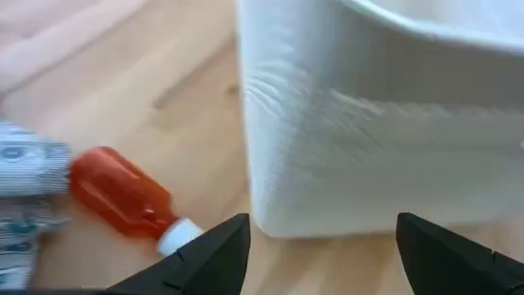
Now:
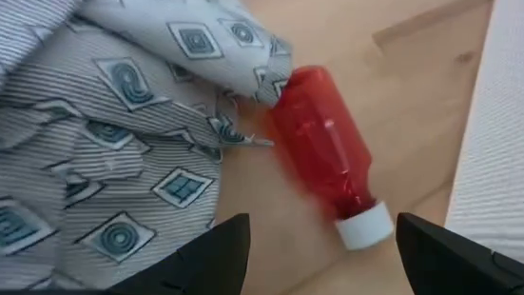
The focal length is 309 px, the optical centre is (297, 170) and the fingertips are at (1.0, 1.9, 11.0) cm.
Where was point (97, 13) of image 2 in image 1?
out of view
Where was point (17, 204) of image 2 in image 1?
out of view
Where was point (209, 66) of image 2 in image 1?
out of view
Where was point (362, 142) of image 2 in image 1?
[158, 186]
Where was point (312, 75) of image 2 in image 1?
[93, 155]
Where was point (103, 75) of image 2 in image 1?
out of view
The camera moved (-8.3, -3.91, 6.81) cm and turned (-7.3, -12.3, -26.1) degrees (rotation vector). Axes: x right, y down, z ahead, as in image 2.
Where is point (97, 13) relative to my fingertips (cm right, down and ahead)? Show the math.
Match in image 1: out of view, so can't triangulate
Estimated depth ≈ 11.1 cm
Right of the camera = (x − centre x) × depth ÷ focal length = (97 − 297) × 11.1 ÷ 309 = -7.2 cm
Down from the camera = (y − centre y) × depth ÷ focal length = (13 − 170) × 11.1 ÷ 309 = -5.6 cm
From the fingertips = (right, down, depth) − fingertips = (-7.2, -5.6, 11.1) − (1.0, 1.9, 11.0) = (-8.2, -7.5, 0.1) cm
If I closed now, would that point be between the fingertips? no
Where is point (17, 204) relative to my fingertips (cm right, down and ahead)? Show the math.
Match in image 1: out of view, so can't triangulate
Estimated depth ≈ 9.0 cm
Right of the camera ≈ -8.3 cm
Down from the camera ≈ 1.0 cm
From the fingertips = (right, down, depth) − fingertips = (-8.3, 1.0, 9.0) − (1.0, 1.9, 11.0) = (-9.3, -0.9, -2.0) cm
If I closed now, would that point be between the fingertips? no
